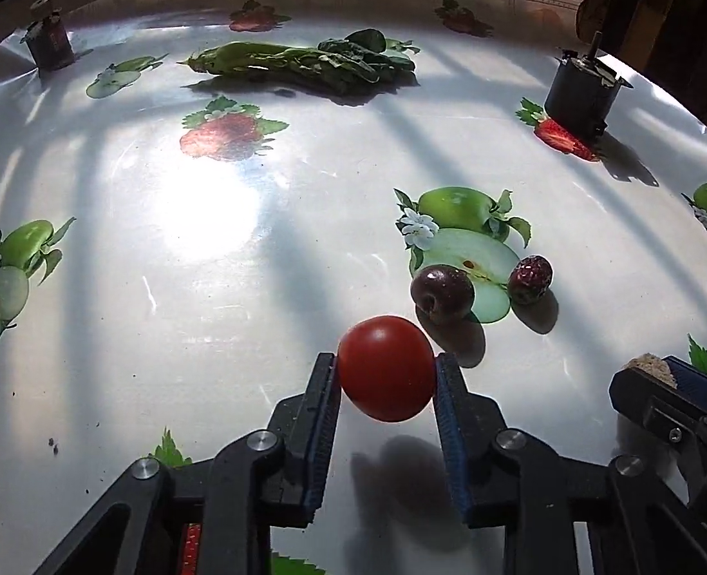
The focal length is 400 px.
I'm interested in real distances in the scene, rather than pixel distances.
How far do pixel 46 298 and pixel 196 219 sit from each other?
94mm

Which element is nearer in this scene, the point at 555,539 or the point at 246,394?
the point at 555,539

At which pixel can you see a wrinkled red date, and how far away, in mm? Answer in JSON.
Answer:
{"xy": [530, 279], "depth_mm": 165}

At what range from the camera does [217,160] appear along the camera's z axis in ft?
0.726

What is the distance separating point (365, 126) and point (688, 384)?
24.0cm

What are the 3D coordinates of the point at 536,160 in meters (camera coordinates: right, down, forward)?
(0.127, -0.088, 0.245)

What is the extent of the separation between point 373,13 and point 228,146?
321mm

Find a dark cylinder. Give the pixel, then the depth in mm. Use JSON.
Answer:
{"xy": [579, 97], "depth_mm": 256}

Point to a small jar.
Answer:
[49, 42]

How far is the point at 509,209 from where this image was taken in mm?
213

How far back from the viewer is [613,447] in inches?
5.23

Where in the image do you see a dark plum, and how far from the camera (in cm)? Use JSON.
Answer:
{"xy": [442, 292], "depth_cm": 15.4}

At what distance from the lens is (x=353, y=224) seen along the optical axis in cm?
19.7

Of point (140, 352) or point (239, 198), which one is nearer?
point (140, 352)

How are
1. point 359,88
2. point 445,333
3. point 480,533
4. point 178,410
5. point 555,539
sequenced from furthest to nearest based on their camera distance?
point 359,88
point 445,333
point 178,410
point 480,533
point 555,539

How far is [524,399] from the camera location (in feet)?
0.484

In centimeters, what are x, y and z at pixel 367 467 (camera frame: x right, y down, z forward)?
(0.4, 6.4, 13.1)

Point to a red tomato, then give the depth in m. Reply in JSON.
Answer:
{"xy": [389, 384], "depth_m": 0.112}

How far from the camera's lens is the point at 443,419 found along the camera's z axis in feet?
0.326

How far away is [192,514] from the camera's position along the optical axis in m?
0.071

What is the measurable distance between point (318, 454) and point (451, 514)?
0.232ft

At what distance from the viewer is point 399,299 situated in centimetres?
17.2
